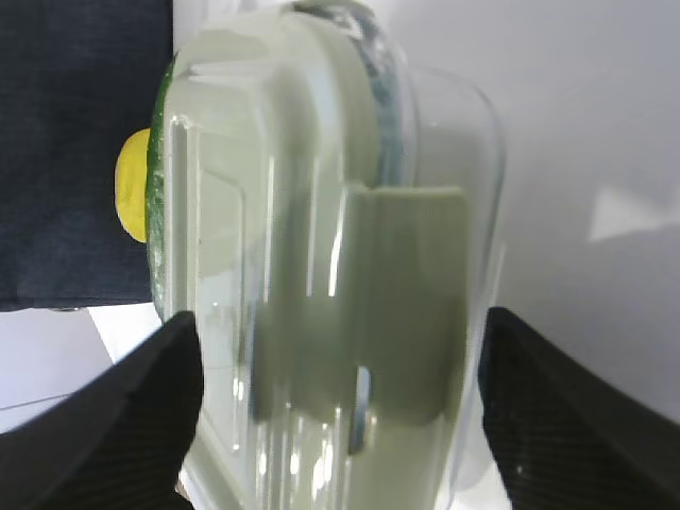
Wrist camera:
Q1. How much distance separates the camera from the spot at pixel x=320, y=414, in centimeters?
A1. 9.8 cm

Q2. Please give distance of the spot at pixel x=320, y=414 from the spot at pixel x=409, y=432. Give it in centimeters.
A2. 1.8 cm

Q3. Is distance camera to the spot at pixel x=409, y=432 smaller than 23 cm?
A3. yes

